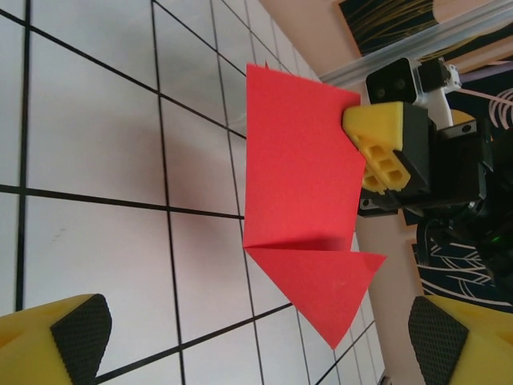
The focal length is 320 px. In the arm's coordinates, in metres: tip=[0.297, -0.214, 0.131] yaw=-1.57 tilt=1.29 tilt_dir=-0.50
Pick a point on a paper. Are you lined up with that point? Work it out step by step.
Paper: pixel (300, 172)
Where the gripper would land if lowered vertically: (36, 335)
Error right in the image ≈ 0.061 m
Error up in the image ≈ 0.088 m
Image right, in the arm's axes = (cos(yaw), sin(yaw)) = (cos(-1.57), sin(-1.57)) = (0.001, -1.000)
Image up, in the arm's axes = (-sin(yaw), cos(yaw)) = (1.000, 0.001)
Move = error right · image right + error up · image up = 0.061 · (0.001, -1.000) + 0.088 · (1.000, 0.001) = (0.088, -0.061) m
Goal = tip + move = (0.297, -0.214) + (0.088, -0.061) = (0.385, -0.275) m
Distance to move = √(0.088² + (-0.061)²) = 0.107 m
Lined up (within 0.02 m)? 0.107 ≥ 0.02, so no
